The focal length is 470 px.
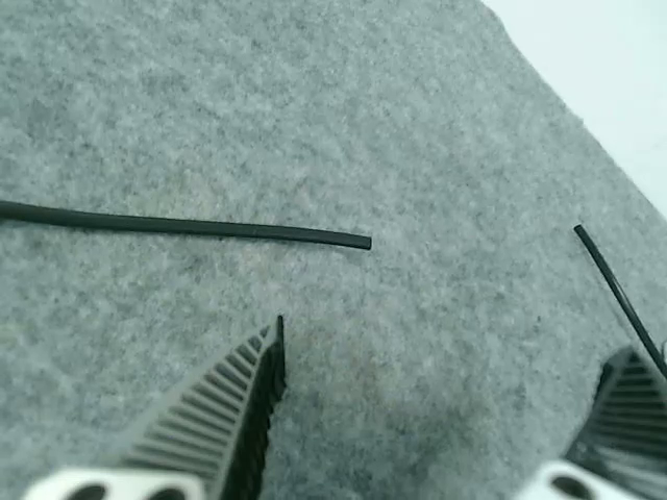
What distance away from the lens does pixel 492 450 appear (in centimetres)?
19.7

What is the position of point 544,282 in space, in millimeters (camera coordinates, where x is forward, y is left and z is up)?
(266, -120, -18)

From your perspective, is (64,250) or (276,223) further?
(276,223)

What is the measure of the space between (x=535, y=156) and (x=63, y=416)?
30.3 cm

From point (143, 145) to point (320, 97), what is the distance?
9.3 cm

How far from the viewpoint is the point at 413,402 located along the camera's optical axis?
186 mm

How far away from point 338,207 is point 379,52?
0.117 meters

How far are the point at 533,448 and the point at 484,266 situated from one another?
0.286 feet

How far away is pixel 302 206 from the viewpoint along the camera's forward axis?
195mm

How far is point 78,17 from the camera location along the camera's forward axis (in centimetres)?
17.6

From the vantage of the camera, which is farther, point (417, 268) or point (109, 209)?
point (417, 268)

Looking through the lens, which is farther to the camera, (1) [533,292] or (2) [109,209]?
(1) [533,292]

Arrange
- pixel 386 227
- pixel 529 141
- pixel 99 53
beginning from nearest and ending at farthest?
1. pixel 99 53
2. pixel 386 227
3. pixel 529 141

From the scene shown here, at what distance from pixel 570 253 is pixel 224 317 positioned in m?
0.227

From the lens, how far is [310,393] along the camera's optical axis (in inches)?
6.53

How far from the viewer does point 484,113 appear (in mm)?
304

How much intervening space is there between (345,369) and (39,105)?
13.9 centimetres

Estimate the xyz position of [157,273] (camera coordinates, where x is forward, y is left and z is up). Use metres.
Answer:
(0.155, 0.057, -0.007)

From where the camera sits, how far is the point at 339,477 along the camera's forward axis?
0.160 meters

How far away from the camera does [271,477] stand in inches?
5.84

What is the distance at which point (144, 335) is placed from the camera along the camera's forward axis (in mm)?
145

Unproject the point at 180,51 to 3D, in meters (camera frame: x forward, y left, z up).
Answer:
(0.195, 0.062, 0.082)

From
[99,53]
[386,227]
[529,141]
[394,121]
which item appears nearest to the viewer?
[99,53]
